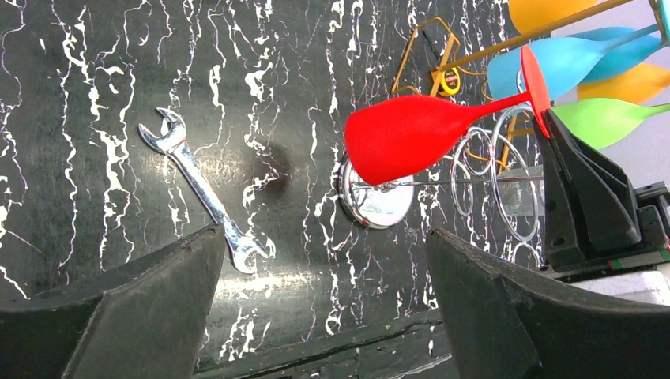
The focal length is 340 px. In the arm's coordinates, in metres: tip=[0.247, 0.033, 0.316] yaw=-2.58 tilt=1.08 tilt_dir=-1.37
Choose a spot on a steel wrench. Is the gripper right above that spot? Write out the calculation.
Steel wrench: at (171, 145)
Where the gripper would land: (183, 226)
Gap right in the image ≈ -0.019 m
Gap up in the image ≈ 0.092 m
Image right, in the arm's axes = (cos(yaw), sin(yaw)) = (cos(-2.58), sin(-2.58)) = (-0.846, -0.533)
Image up, in the arm's axes = (-sin(yaw), cos(yaw)) = (0.533, -0.846)
Move = gap right × image right + gap up × image up = -0.019 × (-0.846, -0.533) + 0.092 × (0.533, -0.846) = (0.065, -0.068) m
Target = tip + move = (0.247, 0.033) + (0.065, -0.068) = (0.312, -0.035) m
Length of the move = √(0.065² + (-0.068)²) = 0.094 m
Lined up (within 0.02 m)? 0.094 ≥ 0.02, so no
